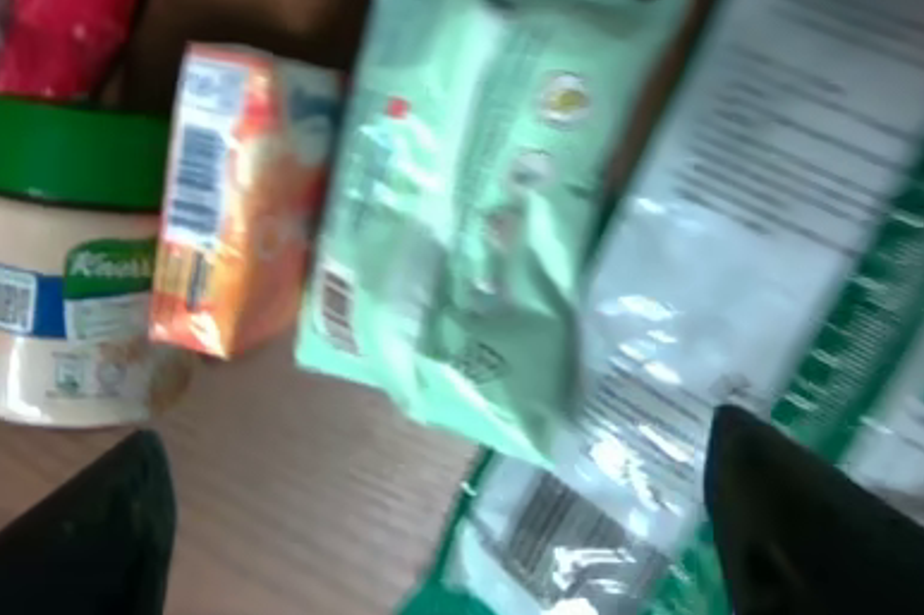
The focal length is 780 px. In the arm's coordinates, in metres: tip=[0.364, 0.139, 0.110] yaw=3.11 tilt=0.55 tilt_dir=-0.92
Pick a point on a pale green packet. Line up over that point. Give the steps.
Pale green packet: at (513, 46)
Spot straight below the gripper: (575, 339)
Gap right in the picture ≈ -0.013 m
Gap up in the picture ≈ 0.072 m
Picture right, in the arm's axes = (cos(yaw), sin(yaw)) = (cos(3.11), sin(3.11)) = (-1.000, 0.032)
Picture up, in the arm's axes = (-sin(yaw), cos(yaw)) = (-0.032, -1.000)
Move = gap right × picture right + gap up × picture up = -0.013 × (-1.000, 0.032) + 0.072 × (-0.032, -1.000) = (0.011, -0.072) m
New position = tip + move = (0.364, 0.139) + (0.011, -0.072) = (0.375, 0.067) m
Length of the move = √(0.011² + (-0.072)²) = 0.073 m
Already lined up (within 0.02 m)? 0.073 ≥ 0.02, so no
